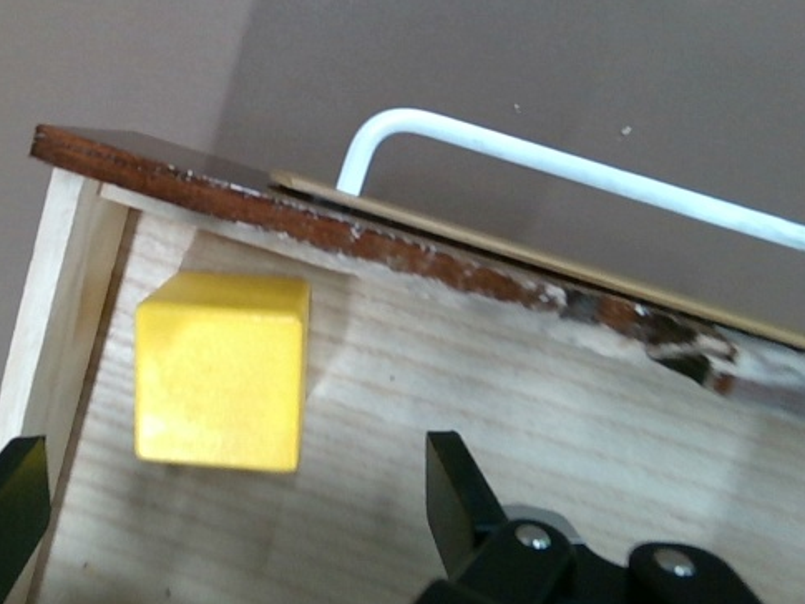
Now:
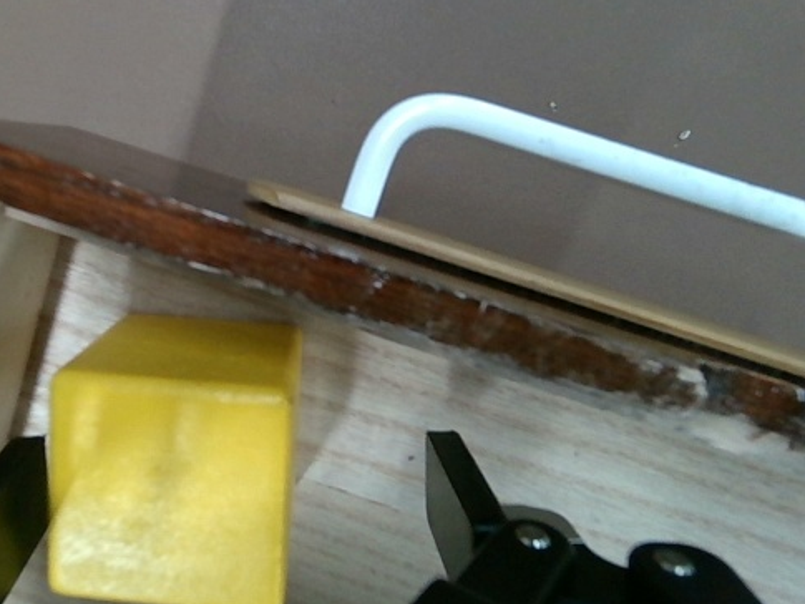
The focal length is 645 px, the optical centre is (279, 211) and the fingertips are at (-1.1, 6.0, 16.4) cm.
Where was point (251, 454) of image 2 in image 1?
[274, 357]
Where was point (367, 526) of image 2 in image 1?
[360, 431]
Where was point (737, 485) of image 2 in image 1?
[636, 395]
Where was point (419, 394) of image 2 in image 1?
[397, 329]
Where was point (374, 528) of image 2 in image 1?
[365, 432]
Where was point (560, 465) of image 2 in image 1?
[504, 382]
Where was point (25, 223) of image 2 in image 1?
[113, 201]
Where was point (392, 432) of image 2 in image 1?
[378, 358]
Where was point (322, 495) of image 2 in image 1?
[326, 407]
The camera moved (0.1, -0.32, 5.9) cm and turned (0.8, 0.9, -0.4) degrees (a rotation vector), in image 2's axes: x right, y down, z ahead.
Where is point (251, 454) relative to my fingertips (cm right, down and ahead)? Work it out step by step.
Match in image 1: (274, 357)
Lens distortion: small
With the camera's turn undone = (274, 357) rotated by (-0.8, -0.9, 0.4) degrees = (263, 366)
Shift in y = 366 - 454 = -88 px
Pixels from centre = 366 - 211 = 155 px
Depth = (focal length · move down - pixels from centre · move ahead) / shift = (645 · (-0.32) - 155 · 5.9) / (-88) = (-206.4 - 914.5) / (-88) = -1120.9 / (-88) = 12.7 cm
Right of the camera = (x - centre x) · depth / focal length = (251 - 279) · 12.7 / 645 = -0.6 cm
Down from the camera = (y - centre y) · depth / focal length = (454 - 211) · 12.7 / 645 = 4.8 cm
From the fingertips = (right, down, depth) - fingertips = (-0.6, 4.8, 12.7) - (-1.1, 6.0, 16.4) = (0.5, -1.2, -3.7) cm
Is that point where the fingertips would close? maybe
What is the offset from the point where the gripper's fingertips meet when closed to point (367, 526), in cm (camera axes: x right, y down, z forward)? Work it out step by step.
Match in image 1: (360, 431)
Lens distortion: small
With the camera's turn undone = (360, 431) rotated by (-0.8, -0.9, 0.4) degrees = (349, 441)
Shift in y = 441 - 526 = -85 px
Pixels from centre = 441 - 211 = 230 px
Depth = (focal length · move down - pixels from centre · move ahead) / shift = (645 · (-0.32) - 230 · 5.9) / (-85) = (-206.4 - 1357) / (-85) = -1563.4 / (-85) = 18.4 cm
Right of the camera = (x - centre x) · depth / focal length = (367 - 279) · 18.4 / 645 = 2.5 cm
Down from the camera = (y - centre y) · depth / focal length = (526 - 211) · 18.4 / 645 = 9.0 cm
From the fingertips = (right, down, depth) - fingertips = (2.5, 9.0, 18.4) - (-1.1, 6.0, 16.4) = (3.6, 3.0, 2.0) cm
Is that point where the fingertips would close? no
